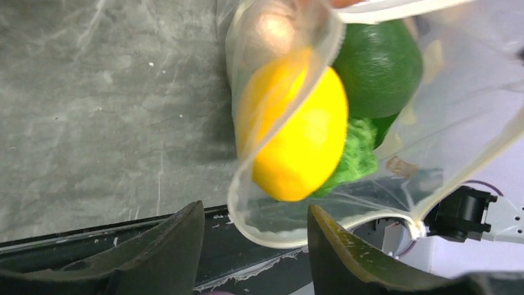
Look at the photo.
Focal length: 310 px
camera range to the round green fruit at <378, 65> - 18.2 cm
the round green fruit at <378, 65> left or right of hand - Right
